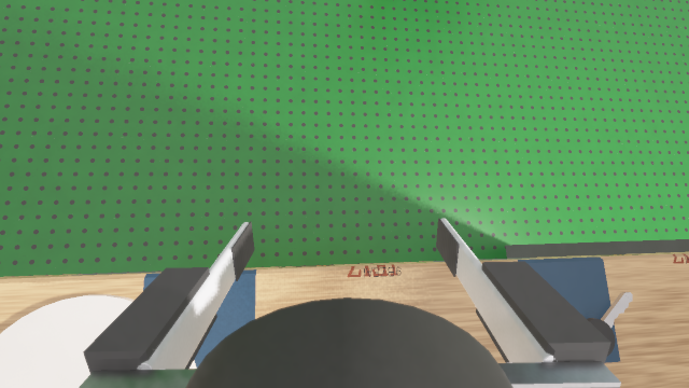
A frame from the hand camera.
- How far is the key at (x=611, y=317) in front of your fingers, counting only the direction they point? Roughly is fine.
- 0.03 m
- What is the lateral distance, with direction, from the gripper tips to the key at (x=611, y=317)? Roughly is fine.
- Right: 0.16 m
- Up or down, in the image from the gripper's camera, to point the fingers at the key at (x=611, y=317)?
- Down
